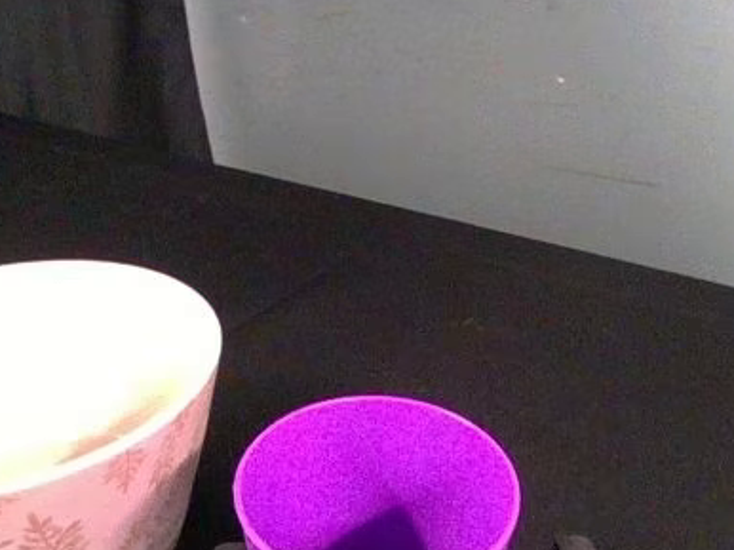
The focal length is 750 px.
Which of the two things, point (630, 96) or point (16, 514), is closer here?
point (16, 514)

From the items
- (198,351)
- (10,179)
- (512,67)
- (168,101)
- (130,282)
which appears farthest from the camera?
(168,101)

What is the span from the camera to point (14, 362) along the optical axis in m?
0.284

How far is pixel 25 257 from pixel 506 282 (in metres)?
0.303

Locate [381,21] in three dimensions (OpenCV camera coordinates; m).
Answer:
(0.015, -0.277, 0.824)

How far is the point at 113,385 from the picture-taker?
291mm

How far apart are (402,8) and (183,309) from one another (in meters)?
0.625

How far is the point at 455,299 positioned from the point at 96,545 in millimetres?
259

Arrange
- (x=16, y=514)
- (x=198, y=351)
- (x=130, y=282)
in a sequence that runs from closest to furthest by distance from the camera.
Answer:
(x=16, y=514)
(x=198, y=351)
(x=130, y=282)

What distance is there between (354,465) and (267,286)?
25.3cm

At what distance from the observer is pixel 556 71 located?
0.744 m

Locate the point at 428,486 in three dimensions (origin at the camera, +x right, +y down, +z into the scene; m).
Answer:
(0.016, 0.054, 0.192)

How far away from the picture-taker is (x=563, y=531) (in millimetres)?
273

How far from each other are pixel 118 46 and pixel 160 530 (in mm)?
787

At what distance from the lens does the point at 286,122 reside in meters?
0.951

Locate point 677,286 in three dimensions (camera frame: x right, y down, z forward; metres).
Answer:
(0.179, 0.007, 0.433)

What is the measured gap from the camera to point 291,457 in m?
0.183

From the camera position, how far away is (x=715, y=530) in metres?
0.274

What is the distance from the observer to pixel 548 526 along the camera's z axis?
0.902 ft

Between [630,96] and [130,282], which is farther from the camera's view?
[630,96]

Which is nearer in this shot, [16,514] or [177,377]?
[16,514]

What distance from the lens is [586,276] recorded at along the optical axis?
44.2 cm

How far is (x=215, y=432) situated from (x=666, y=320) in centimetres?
24.1
